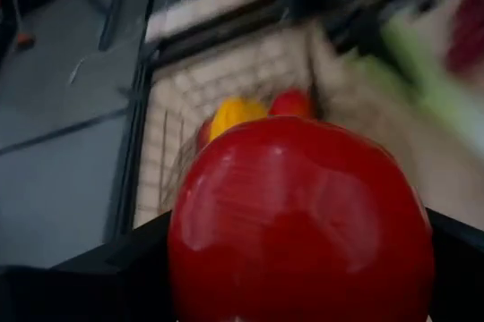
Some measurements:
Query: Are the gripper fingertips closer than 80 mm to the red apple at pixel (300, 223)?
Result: yes
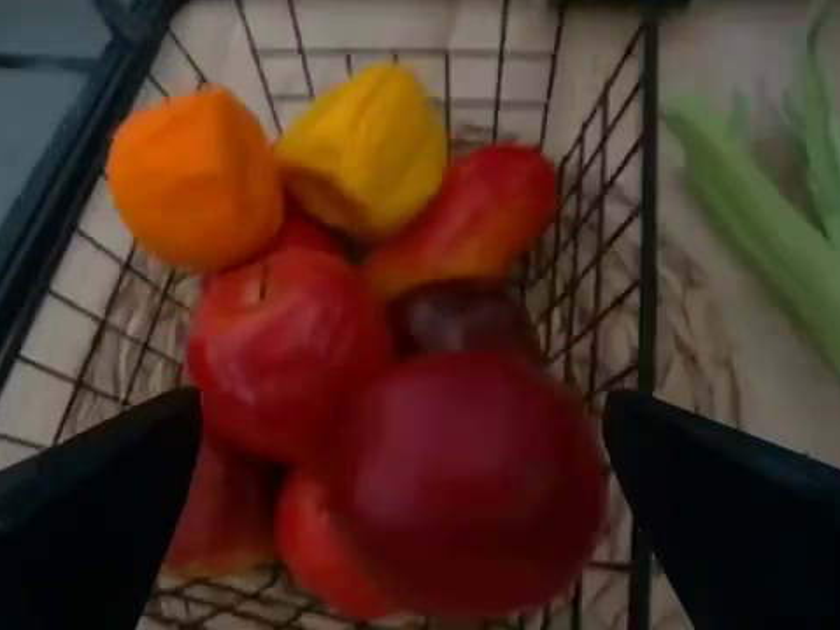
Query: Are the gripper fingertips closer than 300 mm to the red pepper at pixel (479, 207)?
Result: yes
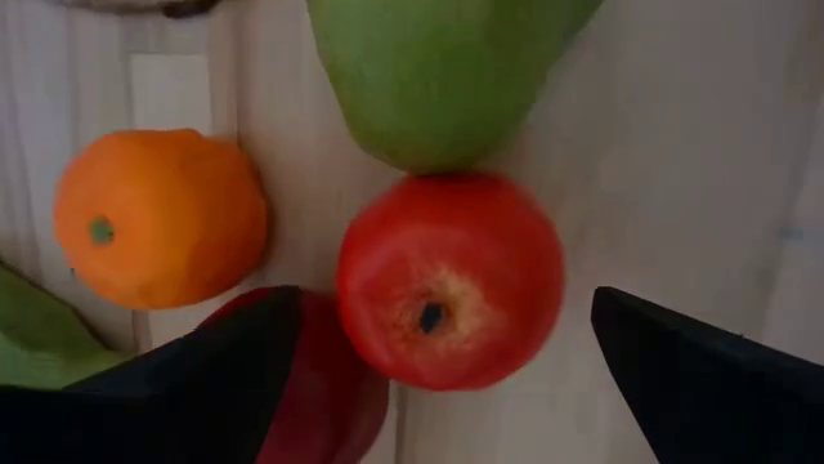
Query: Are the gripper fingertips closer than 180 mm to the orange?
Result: yes
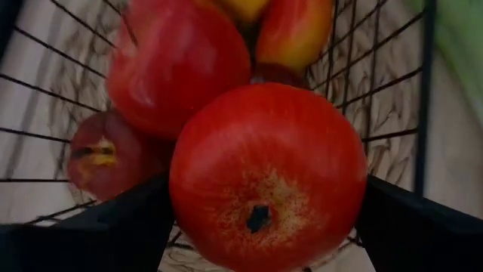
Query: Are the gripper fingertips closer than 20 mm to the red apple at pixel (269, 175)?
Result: no
